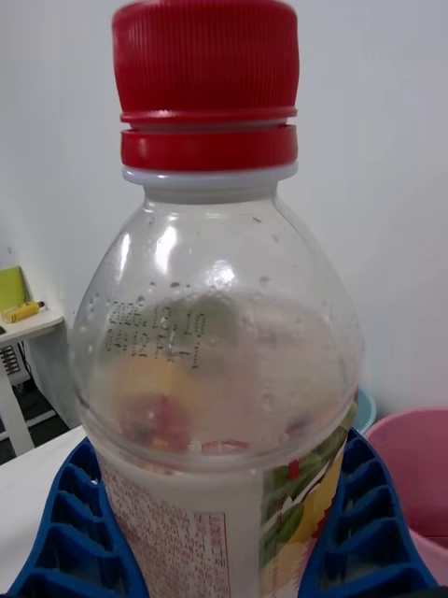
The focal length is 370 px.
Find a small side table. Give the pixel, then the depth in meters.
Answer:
(28, 322), 1.555 meters

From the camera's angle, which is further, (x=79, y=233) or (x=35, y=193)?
(x=35, y=193)

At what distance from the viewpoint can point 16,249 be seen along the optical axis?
76.05 inches

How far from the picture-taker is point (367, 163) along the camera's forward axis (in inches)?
14.35

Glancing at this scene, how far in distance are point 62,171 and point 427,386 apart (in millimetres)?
1065

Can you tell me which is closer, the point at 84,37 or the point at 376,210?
the point at 376,210

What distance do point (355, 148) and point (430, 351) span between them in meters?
0.22

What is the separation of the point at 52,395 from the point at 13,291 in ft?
2.72

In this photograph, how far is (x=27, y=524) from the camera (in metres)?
0.60

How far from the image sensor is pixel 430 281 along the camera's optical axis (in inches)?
13.78

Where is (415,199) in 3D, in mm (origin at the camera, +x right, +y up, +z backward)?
(182, 95, -338)

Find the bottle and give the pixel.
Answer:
(220, 375)

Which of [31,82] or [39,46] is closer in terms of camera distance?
[39,46]

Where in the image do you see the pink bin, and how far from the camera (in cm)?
(416, 467), 34.7 cm

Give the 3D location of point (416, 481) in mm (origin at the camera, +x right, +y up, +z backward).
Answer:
(190, -174, -351)

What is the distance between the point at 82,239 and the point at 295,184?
815 mm

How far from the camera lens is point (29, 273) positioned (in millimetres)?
1854

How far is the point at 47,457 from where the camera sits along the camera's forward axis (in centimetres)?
77.2

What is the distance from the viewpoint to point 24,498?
0.66 metres

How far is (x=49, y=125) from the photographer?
1032mm
